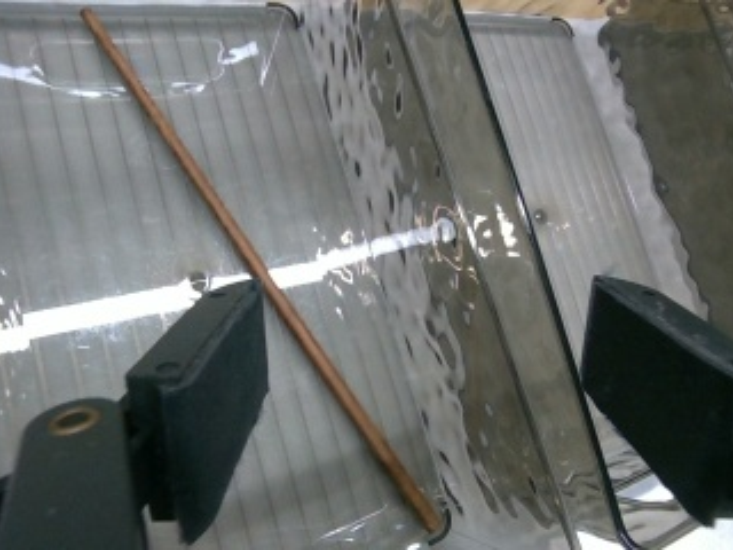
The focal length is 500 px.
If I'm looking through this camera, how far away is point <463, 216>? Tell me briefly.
Somewhere near 6.3 inches.
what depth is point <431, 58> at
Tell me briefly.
Maybe 6.8 inches.
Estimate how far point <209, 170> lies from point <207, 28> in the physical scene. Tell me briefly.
2.8 inches
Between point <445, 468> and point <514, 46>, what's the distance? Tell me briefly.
Roughly 9.5 inches.
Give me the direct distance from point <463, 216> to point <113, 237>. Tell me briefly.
I get 5.2 inches.
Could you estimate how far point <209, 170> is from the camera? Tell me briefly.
Roughly 8.3 inches.
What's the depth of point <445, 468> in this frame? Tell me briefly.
7.9 inches or so.
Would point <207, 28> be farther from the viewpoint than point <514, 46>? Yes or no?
no
